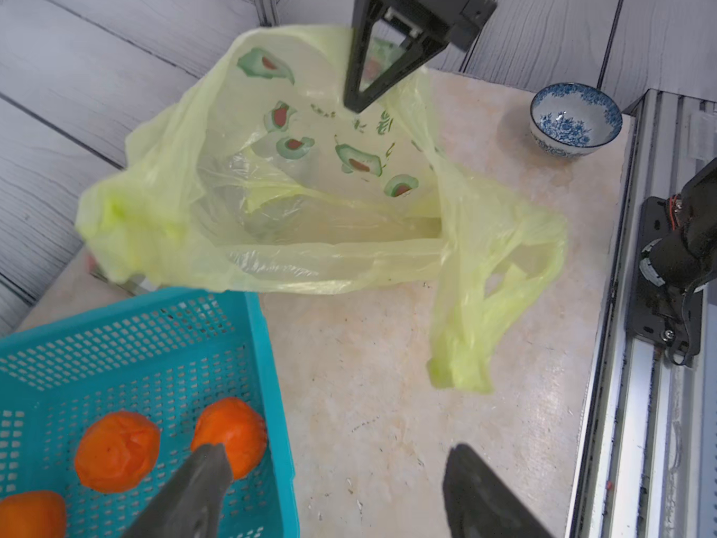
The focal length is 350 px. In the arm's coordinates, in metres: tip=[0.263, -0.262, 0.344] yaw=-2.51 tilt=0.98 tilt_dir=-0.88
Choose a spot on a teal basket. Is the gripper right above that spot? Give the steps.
Teal basket: at (133, 324)
Where the gripper would land: (351, 464)
Gap right in the image: about -0.229 m
Gap up in the image: about 0.125 m
Image right, in the arm's axes = (cos(yaw), sin(yaw)) = (cos(-2.51), sin(-2.51)) = (-0.807, -0.590)
Image up, in the arm's axes = (-sin(yaw), cos(yaw)) = (0.590, -0.807)
Move = gap right * image right + gap up * image up = -0.229 * (-0.807, -0.590) + 0.125 * (0.590, -0.807) = (0.259, 0.034) m
Goal = tip + move = (0.263, -0.262) + (0.259, 0.034) = (0.522, -0.228) m
Length of the move = sqrt(0.259^2 + 0.034^2) = 0.261 m
Lined up (within 0.02 m)? 0.261 >= 0.02, so no
